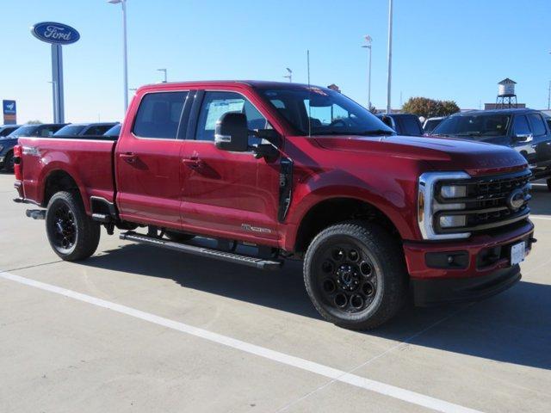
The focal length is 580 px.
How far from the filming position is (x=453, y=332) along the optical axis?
465 centimetres

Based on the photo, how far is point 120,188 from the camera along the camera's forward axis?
6.26 meters

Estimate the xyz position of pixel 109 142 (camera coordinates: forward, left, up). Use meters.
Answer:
(6.38, 1.82, 0.71)

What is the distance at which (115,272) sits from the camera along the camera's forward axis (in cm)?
663

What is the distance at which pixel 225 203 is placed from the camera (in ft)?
17.4

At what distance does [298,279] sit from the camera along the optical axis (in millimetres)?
6395

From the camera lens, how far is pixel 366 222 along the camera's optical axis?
458cm

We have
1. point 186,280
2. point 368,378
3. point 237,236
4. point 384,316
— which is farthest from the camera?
point 186,280

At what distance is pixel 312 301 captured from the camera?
498 cm

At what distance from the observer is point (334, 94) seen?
19.5ft

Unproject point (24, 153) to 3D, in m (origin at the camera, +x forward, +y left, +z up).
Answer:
(7.41, 3.21, 0.68)

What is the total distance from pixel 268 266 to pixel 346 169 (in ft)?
3.64

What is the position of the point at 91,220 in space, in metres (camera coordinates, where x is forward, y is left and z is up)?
(6.85, 2.17, -0.17)

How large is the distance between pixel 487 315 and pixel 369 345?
4.38 ft

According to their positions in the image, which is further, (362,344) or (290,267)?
(290,267)

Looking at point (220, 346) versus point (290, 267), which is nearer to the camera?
point (220, 346)

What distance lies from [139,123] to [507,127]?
8.57m

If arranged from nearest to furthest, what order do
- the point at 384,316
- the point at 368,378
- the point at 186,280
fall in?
the point at 368,378 → the point at 384,316 → the point at 186,280

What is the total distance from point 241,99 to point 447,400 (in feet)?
10.5

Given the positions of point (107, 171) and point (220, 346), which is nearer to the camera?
point (220, 346)

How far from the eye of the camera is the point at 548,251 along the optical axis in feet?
24.2

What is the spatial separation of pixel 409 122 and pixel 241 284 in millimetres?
8749

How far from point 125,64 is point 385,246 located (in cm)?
3087
